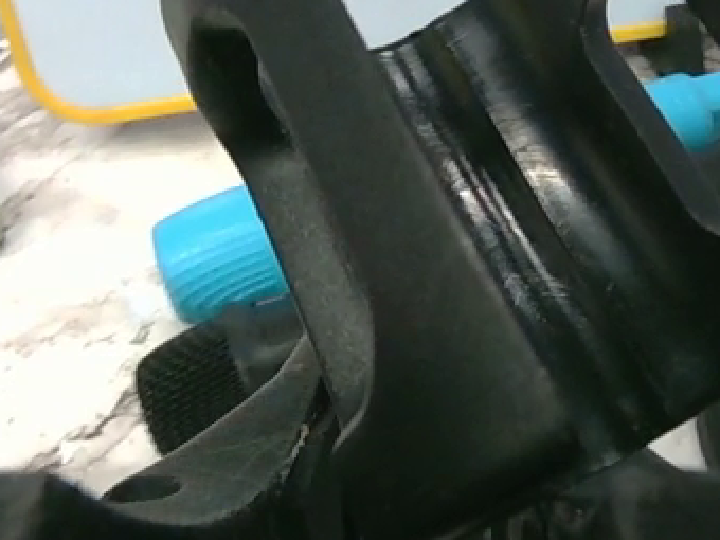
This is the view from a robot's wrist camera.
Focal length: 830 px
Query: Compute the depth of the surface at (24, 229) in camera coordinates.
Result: 0.334 meters.
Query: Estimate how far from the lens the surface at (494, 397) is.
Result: 0.074 meters.
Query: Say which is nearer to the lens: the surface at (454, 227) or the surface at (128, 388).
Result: The surface at (454, 227).
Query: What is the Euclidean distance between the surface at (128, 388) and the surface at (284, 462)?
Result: 0.221 meters.
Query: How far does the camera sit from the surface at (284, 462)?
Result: 0.086 meters.
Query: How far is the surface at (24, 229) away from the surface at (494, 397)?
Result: 0.296 meters.
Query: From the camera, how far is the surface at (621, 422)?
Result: 0.073 meters.
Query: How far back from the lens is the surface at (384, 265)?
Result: 0.079 meters.
